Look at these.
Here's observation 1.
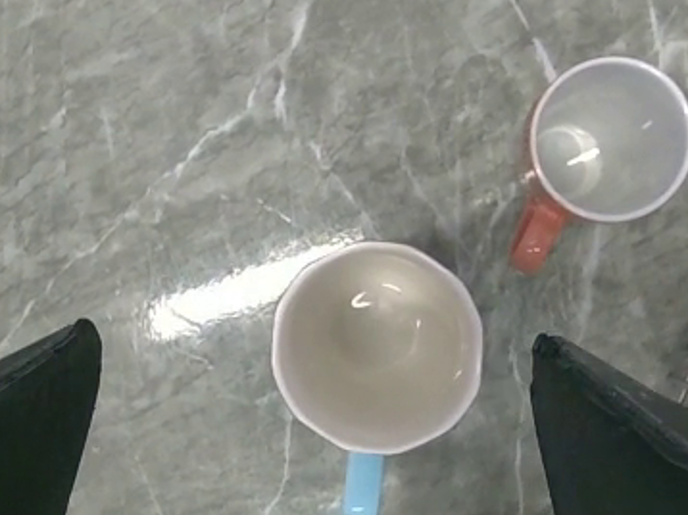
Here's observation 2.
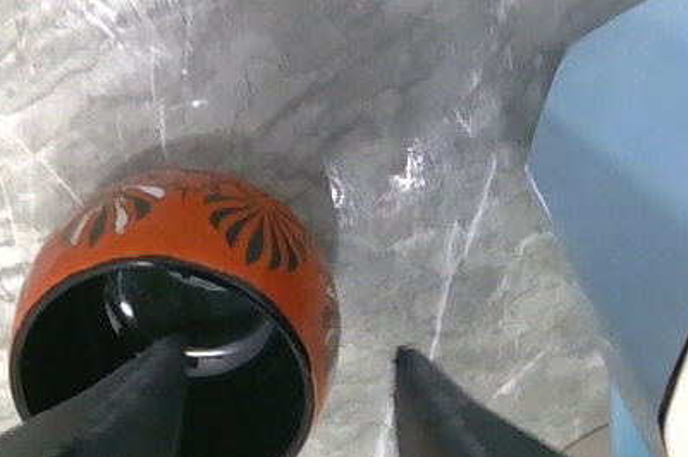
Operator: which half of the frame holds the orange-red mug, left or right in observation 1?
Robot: right
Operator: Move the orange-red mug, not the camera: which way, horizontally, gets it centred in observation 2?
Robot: right
